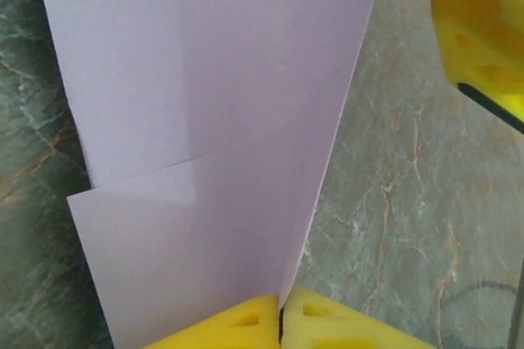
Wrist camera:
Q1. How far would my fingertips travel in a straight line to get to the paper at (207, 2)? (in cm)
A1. approx. 8.0 centimeters

